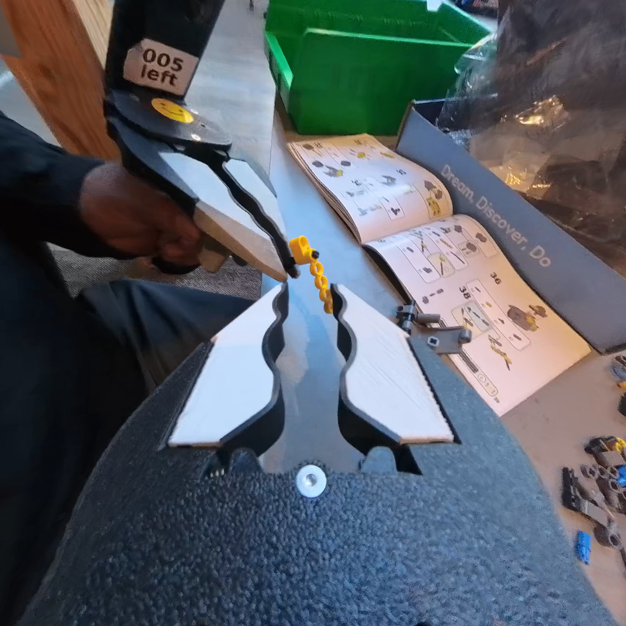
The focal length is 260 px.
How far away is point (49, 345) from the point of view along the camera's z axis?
0.19m

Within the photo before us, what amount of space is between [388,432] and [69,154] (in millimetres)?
308

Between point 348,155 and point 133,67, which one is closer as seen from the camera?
point 133,67

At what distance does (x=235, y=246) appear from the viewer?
15.4 cm

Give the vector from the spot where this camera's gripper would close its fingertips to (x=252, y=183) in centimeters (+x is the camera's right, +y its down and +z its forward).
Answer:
(-4.1, -7.6, 3.0)

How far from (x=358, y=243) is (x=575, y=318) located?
0.20m

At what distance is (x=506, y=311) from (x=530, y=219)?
8.6cm

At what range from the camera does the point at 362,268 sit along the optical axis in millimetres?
249

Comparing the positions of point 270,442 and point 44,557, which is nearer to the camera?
point 270,442

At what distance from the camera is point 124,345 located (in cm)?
28.3

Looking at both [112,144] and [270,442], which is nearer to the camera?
[270,442]

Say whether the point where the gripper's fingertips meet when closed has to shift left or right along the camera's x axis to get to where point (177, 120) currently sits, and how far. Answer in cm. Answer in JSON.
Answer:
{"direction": "left", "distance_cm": 8.9}

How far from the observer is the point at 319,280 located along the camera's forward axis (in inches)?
5.80

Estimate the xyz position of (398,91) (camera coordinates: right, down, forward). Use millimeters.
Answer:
(109, -282, 335)

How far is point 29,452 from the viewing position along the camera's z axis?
0.505 ft

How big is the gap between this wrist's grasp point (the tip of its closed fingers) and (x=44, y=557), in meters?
0.22

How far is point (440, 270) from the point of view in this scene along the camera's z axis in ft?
0.79

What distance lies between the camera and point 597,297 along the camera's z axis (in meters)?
0.22

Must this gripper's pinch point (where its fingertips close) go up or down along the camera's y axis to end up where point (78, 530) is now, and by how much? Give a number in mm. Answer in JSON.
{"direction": "down", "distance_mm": 54}

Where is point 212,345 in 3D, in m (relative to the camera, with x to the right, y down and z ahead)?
(-0.035, 0.011, 0.091)

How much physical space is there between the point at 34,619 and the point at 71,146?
93.6 centimetres

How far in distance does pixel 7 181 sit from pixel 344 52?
13.11 inches

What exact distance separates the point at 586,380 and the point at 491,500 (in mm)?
247

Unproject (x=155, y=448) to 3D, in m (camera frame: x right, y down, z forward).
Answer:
(-0.037, 0.031, 0.061)

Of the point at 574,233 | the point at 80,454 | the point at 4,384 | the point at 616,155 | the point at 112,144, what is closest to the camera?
the point at 4,384

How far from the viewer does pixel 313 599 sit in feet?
0.13

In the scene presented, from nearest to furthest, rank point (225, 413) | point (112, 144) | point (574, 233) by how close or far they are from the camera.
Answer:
point (225, 413), point (574, 233), point (112, 144)
